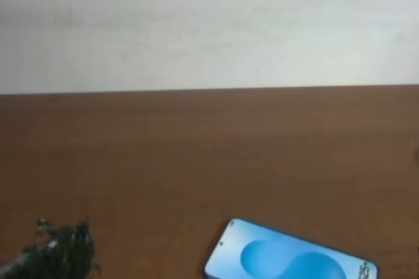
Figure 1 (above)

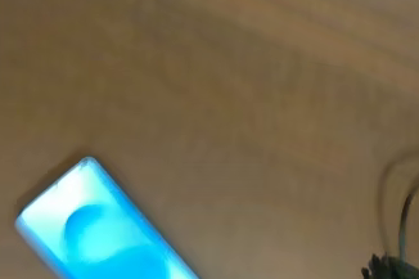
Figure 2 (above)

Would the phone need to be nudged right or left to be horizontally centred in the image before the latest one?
Left

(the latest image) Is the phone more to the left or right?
Left

